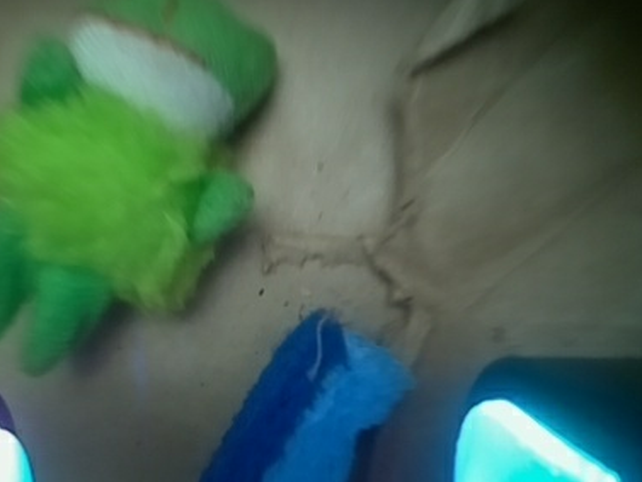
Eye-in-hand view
measured depth of pixel (206, 326) - 4.8 inches
pixel (104, 237) observed depth - 3.7 inches
pixel (523, 77) depth beyond pixel (150, 133) - 1.3 inches
pixel (53, 327) depth - 3.9 inches
pixel (317, 68) depth value - 4.9 inches
pixel (601, 157) depth from viewpoint - 5.1 inches
point-to-point distance pixel (523, 77)–pixel (104, 237) - 3.8 inches
